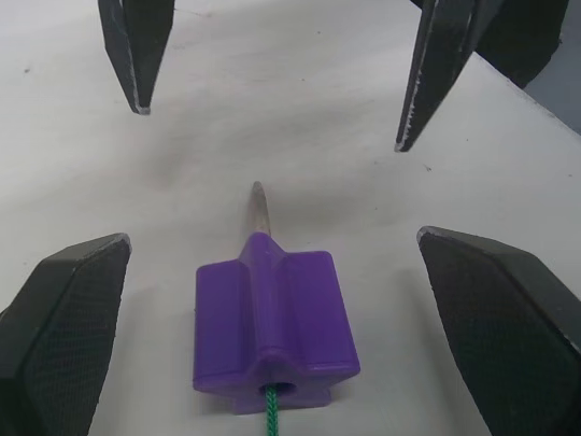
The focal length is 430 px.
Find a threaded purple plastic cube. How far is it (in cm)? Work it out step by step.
Location: (271, 314)
Endpoints: (196, 322), (348, 322)
Size in pixels = 348 - 196 = 152 px
True size ≈ 3.1 cm
Depth = focal length × true size / size in pixels = 430 × 3.1 / 152 = 8.8 cm
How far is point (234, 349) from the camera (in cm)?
8.2
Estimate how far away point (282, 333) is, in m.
0.078
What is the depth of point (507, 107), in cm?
13.9
